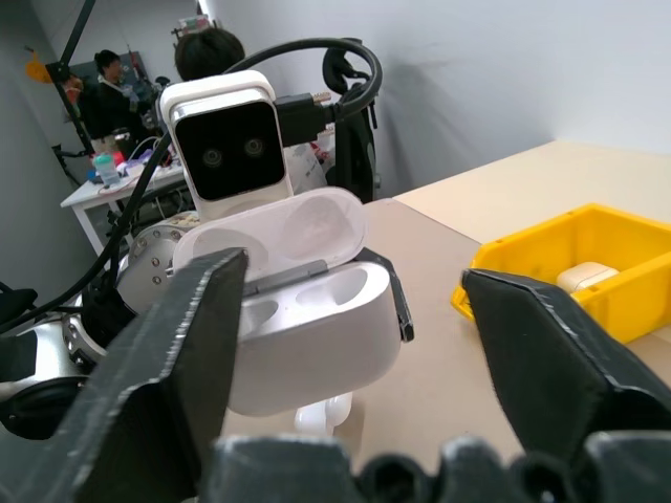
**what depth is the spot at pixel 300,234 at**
around 128 millimetres

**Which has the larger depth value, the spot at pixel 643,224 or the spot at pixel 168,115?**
the spot at pixel 643,224

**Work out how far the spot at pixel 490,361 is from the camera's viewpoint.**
around 91 millimetres

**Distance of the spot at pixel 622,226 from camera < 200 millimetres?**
no

